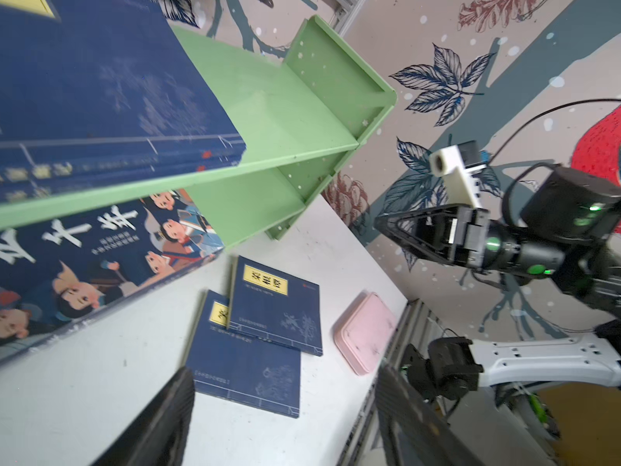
Which image half, left or right, should the arm drop a lid in so it shares a side with the top navy book at column 41, row 80?
A) right
B) left
B) left
Could the gripper sweep through the whole left half of the photo and hit the cartoon-cover book at column 10, row 288?
A) yes
B) no
A) yes
Between the yellow label at column 258, row 277 and the cartoon-cover book at column 10, row 288, which has the smaller pixel column number, counting from the image's left edge: the yellow label at column 258, row 277 or the cartoon-cover book at column 10, row 288?
A) the yellow label
B) the cartoon-cover book
B) the cartoon-cover book
Which of the image's two halves, left or right, should you print if you want the top navy book at column 41, row 80 in the print?
A) right
B) left
B) left
If a grayscale depth render shows close things white and distant things black, which would be whiter, the top navy book at column 41, row 80 or the cartoon-cover book at column 10, row 288?
A) the cartoon-cover book
B) the top navy book
B) the top navy book
